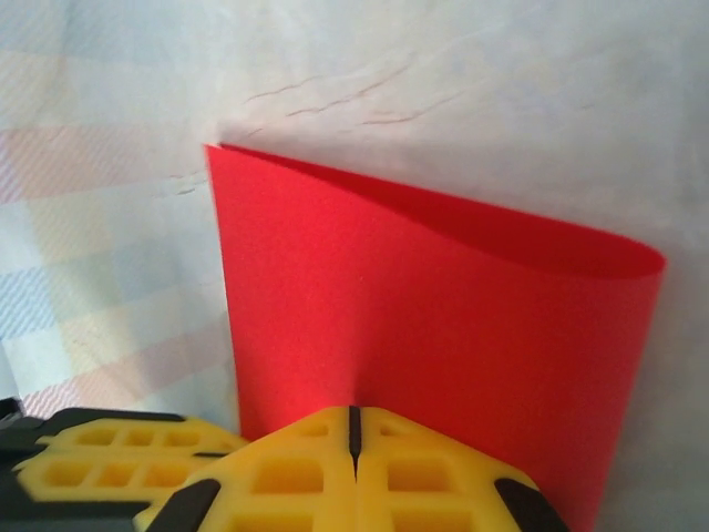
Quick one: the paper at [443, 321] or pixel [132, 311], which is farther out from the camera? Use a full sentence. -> Of pixel [132, 311] and the paper at [443, 321], the one sitting further away is pixel [132, 311].
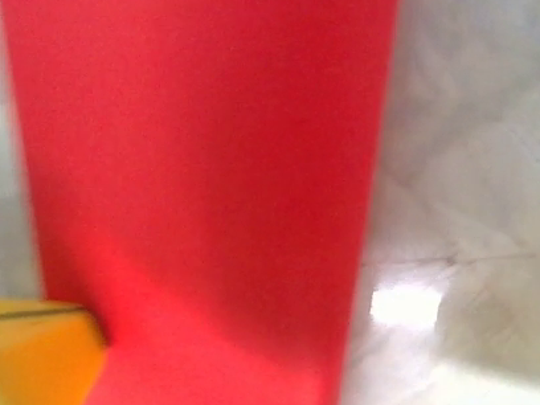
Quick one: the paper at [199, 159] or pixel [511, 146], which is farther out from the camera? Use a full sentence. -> Of pixel [511, 146] and the paper at [199, 159], the one sitting further away is the paper at [199, 159].
